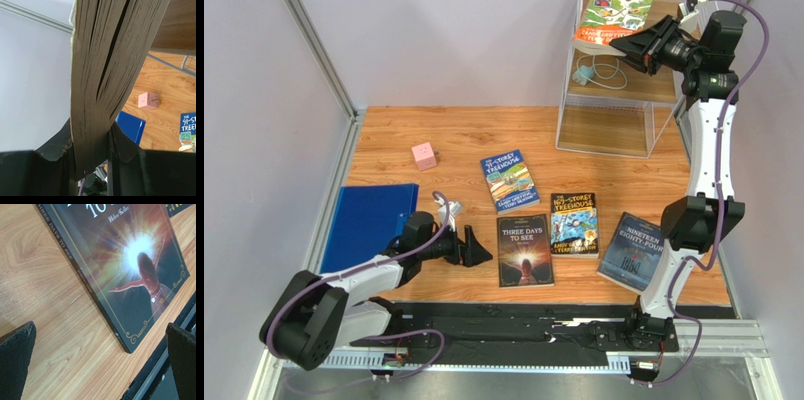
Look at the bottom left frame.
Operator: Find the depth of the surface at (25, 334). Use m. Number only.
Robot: 0.129
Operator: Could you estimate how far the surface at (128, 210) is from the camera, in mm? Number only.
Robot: 226
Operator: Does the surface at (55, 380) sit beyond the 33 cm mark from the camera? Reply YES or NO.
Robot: NO
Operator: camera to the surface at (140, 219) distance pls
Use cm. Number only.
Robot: 23.9
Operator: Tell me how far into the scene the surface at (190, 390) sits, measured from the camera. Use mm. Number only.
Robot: 108
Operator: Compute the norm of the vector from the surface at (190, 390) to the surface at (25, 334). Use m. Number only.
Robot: 0.092
